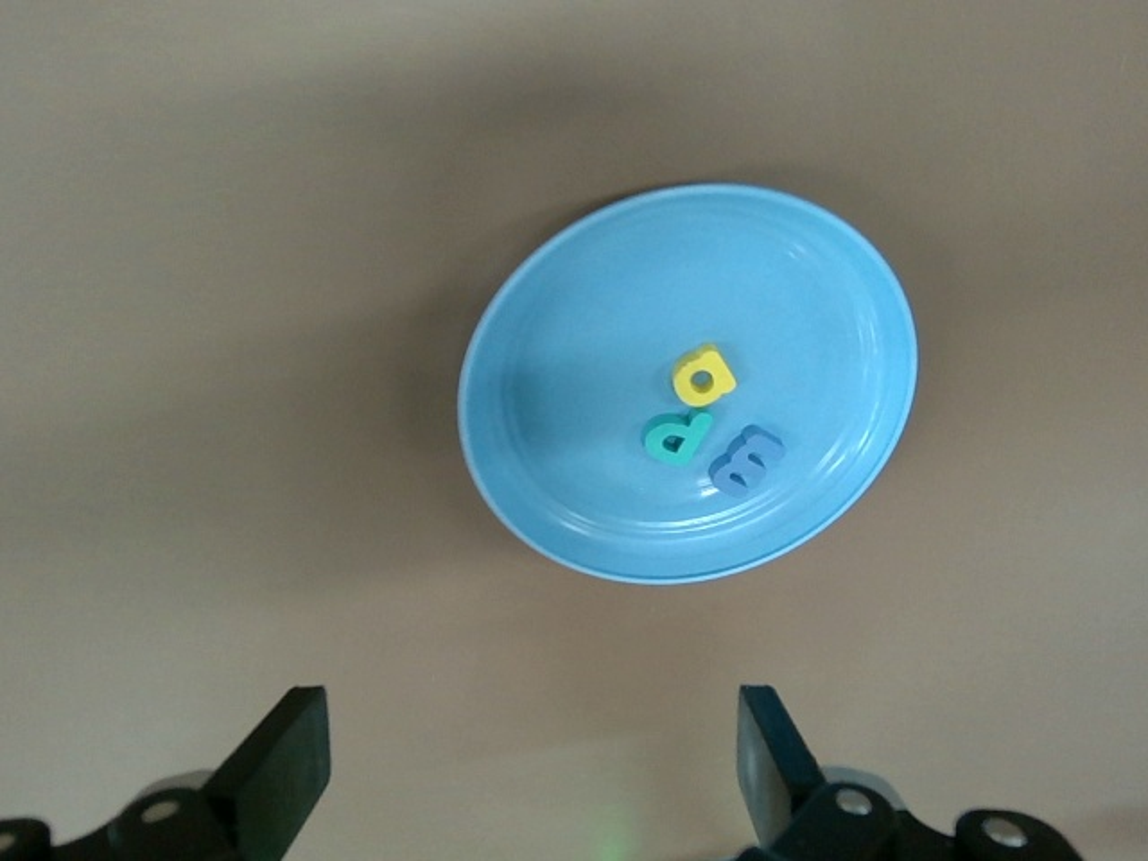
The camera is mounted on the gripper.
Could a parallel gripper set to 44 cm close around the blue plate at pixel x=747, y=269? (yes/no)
Yes.
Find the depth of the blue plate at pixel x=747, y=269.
11.1 in.
